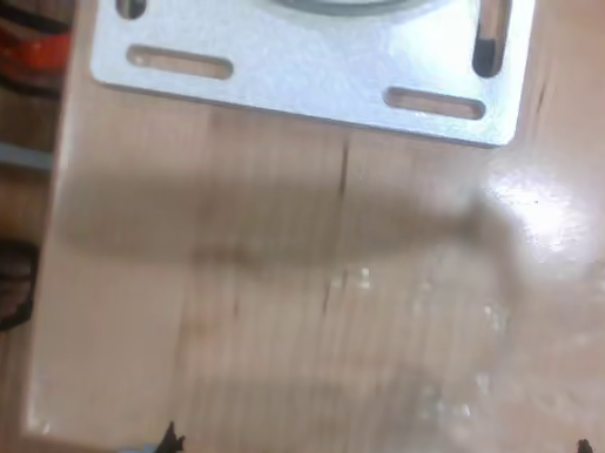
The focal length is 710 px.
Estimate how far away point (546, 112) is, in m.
0.211
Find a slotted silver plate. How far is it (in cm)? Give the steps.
Pixel: (310, 71)
Edges: (91, 73), (524, 73)
Apparent span = 524 - 91 = 433 px
True span ≈ 12.2 cm
Depth = focal length * true span / apparent span = 710 * 12.2 / 433 = 20.0 cm
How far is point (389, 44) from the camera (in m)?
0.206
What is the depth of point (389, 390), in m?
0.217
